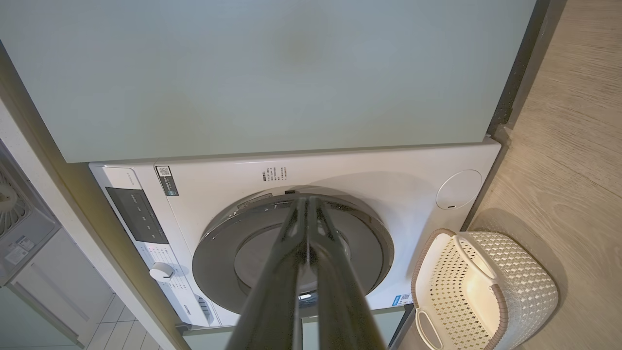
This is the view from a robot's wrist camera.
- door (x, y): <218, 253>
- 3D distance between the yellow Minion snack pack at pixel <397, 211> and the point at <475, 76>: no yellow Minion snack pack visible
